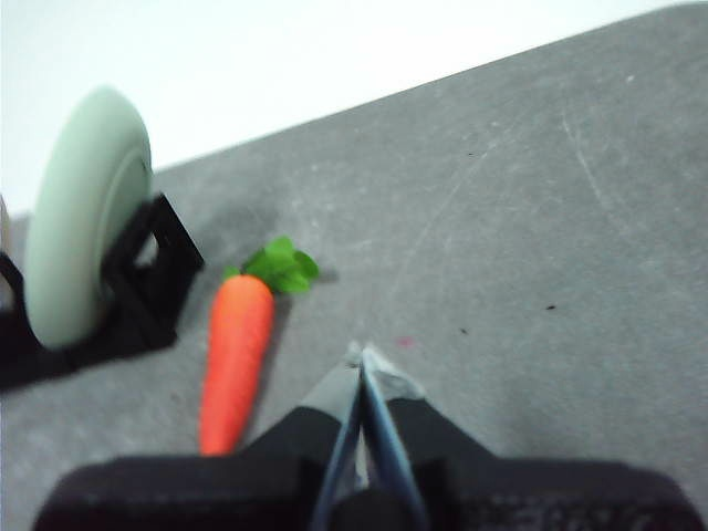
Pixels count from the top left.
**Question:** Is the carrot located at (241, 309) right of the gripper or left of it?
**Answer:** Left, as far as I can tell.

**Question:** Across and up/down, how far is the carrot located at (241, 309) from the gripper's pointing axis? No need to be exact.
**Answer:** Move 8 centimeters left and 8 centimeters down.

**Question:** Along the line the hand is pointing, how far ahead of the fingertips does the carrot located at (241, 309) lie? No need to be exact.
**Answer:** 19 centimeters.

